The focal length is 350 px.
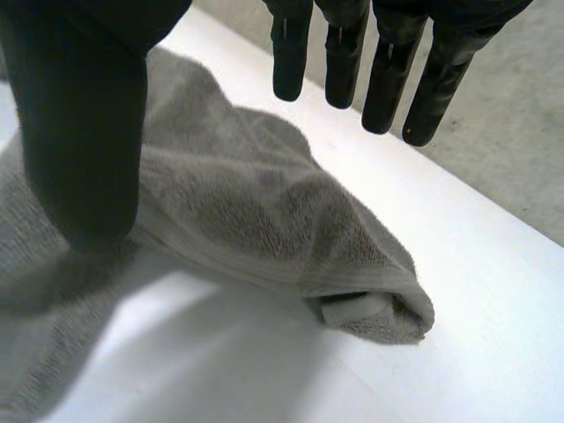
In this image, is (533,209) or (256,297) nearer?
(256,297)

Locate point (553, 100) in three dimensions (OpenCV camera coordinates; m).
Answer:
(0.432, -0.171, 0.540)

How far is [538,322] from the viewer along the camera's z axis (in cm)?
35.5

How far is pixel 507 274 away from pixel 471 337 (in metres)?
0.176

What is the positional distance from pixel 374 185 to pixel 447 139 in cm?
26.4

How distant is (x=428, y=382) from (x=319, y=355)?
8.4 centimetres

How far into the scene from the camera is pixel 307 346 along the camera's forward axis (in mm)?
215

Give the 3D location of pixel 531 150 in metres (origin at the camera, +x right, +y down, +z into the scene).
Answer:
(0.422, -0.097, 0.574)

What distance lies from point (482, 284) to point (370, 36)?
51.4cm

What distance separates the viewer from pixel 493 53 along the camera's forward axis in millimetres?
568

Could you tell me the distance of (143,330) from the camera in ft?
0.608

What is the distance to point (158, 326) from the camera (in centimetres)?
18.9

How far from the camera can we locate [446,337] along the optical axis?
0.908ft

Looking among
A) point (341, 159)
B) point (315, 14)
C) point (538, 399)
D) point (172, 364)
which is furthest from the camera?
point (315, 14)

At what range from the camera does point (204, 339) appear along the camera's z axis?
19.3cm

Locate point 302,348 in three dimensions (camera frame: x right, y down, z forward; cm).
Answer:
(1.5, 8.6, 21.3)

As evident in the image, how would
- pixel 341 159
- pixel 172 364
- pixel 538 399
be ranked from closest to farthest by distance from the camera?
pixel 172 364 → pixel 538 399 → pixel 341 159

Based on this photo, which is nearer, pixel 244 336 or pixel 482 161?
pixel 244 336

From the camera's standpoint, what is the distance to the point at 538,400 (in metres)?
0.267

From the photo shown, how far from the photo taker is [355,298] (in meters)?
0.230

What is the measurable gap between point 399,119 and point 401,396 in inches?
22.60

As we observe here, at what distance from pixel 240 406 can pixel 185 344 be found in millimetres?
43
